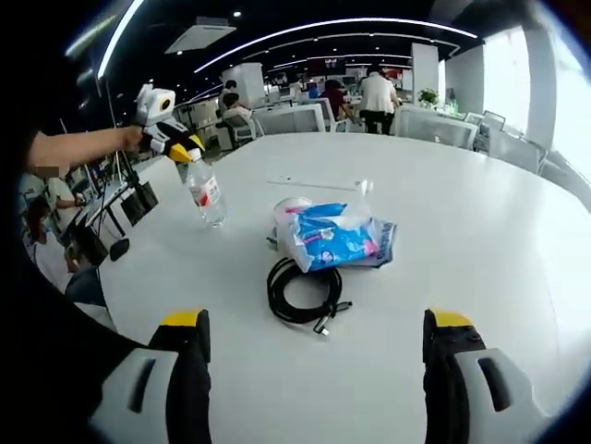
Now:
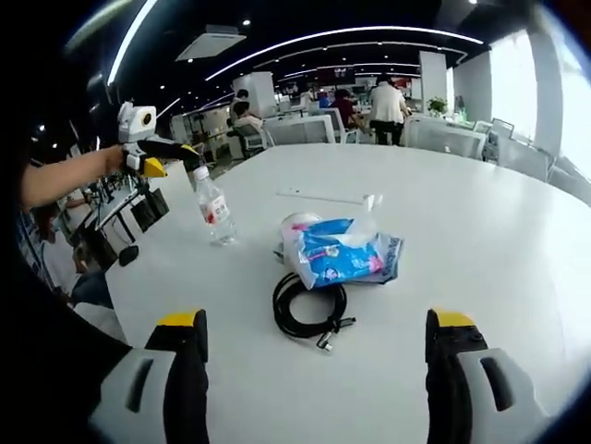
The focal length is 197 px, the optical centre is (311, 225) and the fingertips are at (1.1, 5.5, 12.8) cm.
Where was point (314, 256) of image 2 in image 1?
[308, 238]
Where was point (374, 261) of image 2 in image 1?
[368, 244]
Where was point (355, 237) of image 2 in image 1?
[349, 219]
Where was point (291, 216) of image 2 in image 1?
[284, 202]
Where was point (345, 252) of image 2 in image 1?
[340, 234]
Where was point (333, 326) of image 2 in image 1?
[330, 311]
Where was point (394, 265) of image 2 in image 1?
[389, 249]
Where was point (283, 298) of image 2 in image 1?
[276, 284]
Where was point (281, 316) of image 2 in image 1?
[275, 302]
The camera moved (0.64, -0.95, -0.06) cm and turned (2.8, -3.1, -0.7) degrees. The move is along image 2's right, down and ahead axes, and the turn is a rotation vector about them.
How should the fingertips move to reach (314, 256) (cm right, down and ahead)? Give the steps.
Same point in image 1: (308, 238)
Lens distortion: small
Corrected for the turn = (308, 238) rotated by (-2.8, 3.1, 0.7) degrees = (318, 248)
Disparity in y = 248 − 256 = -8 px, too small to triangulate
Depth ≈ 22.9 cm
Right of the camera ≈ 0.2 cm
Down from the camera ≈ 3.5 cm
Offset = (right, down, depth) − fingertips = (0.2, 3.5, 22.9) − (1.1, 5.5, 12.8) = (-0.9, -2.0, 10.1) cm
Between the fingers? no
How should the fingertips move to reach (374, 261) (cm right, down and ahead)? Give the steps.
Same point in image 1: (368, 244)
Lens distortion: small
Corrected for the turn = (368, 244) rotated by (-2.8, 3.1, 0.7) degrees = (380, 255)
Disparity in x = 380 − 374 = 6 px, too small to triangulate
Depth ≈ 28.8 cm
Right of the camera ≈ 9.6 cm
Down from the camera ≈ 5.4 cm
Offset = (right, down, depth) − fingertips = (9.6, 5.4, 28.8) − (1.1, 5.5, 12.8) = (8.5, -0.1, 16.0) cm
Between the fingers? no
